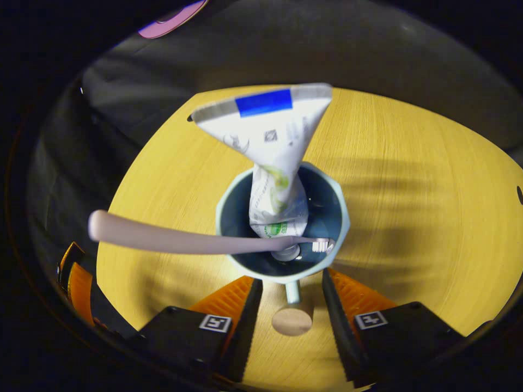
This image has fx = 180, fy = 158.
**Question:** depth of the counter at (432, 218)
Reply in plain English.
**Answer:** It's about 14.4 centimeters away.

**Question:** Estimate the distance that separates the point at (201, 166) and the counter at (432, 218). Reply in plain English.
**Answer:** Roughly 37.3 centimeters in a straight line.

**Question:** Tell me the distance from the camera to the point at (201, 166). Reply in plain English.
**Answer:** Looks like 29.8 centimeters.

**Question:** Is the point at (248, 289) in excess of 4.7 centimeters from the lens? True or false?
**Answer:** true

